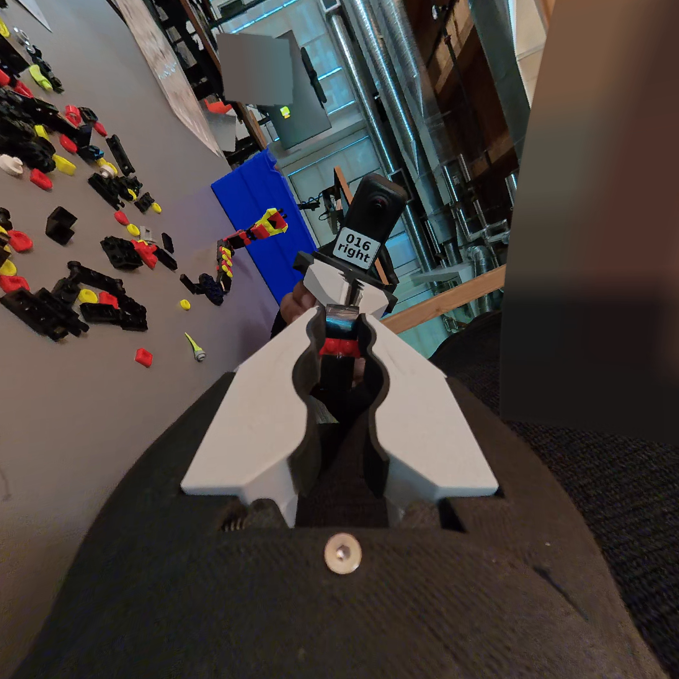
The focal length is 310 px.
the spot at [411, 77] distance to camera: 4232 mm
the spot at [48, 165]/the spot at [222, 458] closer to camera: The spot at [222, 458]
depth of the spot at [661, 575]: 132 mm
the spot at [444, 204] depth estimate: 4892 mm
